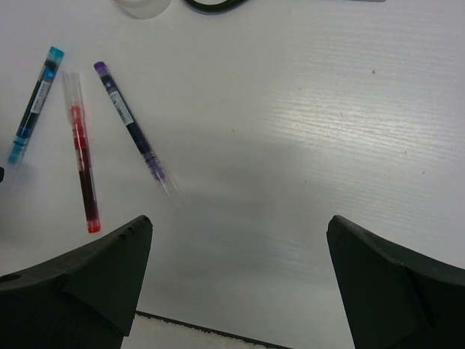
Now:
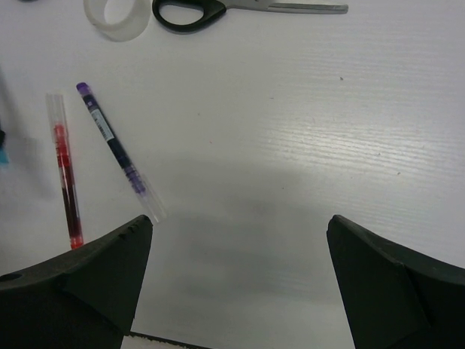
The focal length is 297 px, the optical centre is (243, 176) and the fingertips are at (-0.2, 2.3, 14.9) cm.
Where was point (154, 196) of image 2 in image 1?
[174, 184]
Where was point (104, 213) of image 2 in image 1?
[121, 198]
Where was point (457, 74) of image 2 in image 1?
out of view
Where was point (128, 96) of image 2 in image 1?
[148, 78]
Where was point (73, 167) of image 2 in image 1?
[90, 150]
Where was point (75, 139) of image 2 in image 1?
[92, 119]
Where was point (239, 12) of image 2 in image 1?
out of view
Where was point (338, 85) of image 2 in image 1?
[369, 79]
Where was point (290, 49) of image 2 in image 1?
[322, 37]
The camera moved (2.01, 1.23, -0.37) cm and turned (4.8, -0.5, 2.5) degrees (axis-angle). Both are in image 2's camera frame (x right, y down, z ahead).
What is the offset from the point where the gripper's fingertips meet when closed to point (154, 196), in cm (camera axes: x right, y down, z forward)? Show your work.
In image 1: (174, 184)
Lens distortion: small
Corrected for the turn = (174, 184) rotated by (-4.8, 0.5, -2.5) degrees = (177, 212)
Shift in x = 177 - 154 = 23 px
Pixels from centre = 177 - 243 = -66 px
Depth = (focal length * move right - pixels from centre * move ahead) / shift = (297 * 2.01 - (-66) * (-0.37)) / 23 = (596.97 - 24.42) / 23 = 572.55 / 23 = 24.9 cm
Right of the camera = (x - centre x) * depth / focal length = (154 - 243) * 24.9 / 297 = -7.5 cm
Down from the camera = (y - centre y) * depth / focal length = (196 - 176) * 24.9 / 297 = 1.7 cm
Offset = (right, down, depth) - fingertips = (-7.5, 1.7, 24.9) - (-0.2, 2.3, 14.9) = (-7.3, -0.6, 10.0) cm
Would the fingertips close on that exact spot? no
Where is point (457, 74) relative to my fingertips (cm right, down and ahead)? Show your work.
In image 1: out of view, so can't triangulate
Estimated depth ~ 21.7 cm
Right of the camera ~ 15.9 cm
Down from the camera ~ -7.5 cm
Offset = (right, down, depth) - fingertips = (15.9, -7.5, 21.7) - (-0.2, 2.3, 14.9) = (16.1, -9.8, 6.8) cm
Would the fingertips close on that exact spot? no
